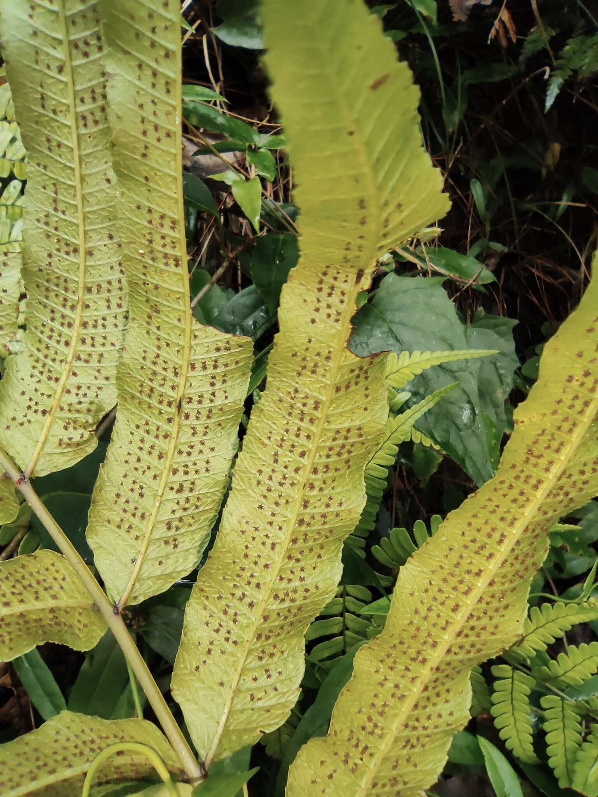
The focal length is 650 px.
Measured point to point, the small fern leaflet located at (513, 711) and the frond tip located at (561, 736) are 15 mm apart.
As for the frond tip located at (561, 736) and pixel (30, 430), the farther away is the frond tip located at (561, 736).
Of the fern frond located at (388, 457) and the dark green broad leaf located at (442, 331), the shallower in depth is the fern frond.
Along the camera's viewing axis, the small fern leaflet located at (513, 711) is 186 mm out.
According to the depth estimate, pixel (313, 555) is 139 mm from the camera.
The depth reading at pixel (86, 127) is 131 mm.
